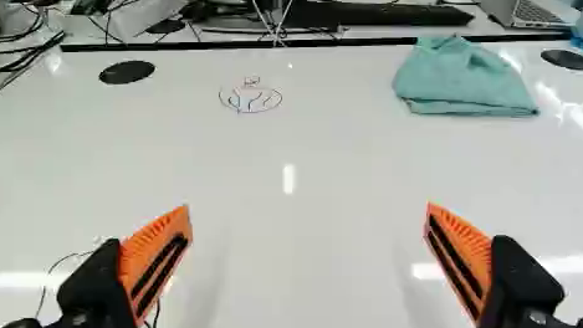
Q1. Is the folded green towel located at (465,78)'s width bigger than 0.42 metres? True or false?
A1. false

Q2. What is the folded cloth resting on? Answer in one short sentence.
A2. The folded cloth is resting on a shiny white table.

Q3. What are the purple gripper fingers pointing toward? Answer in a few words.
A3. The gripper fingers are orange and black, not purple.

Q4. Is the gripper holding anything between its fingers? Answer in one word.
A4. No

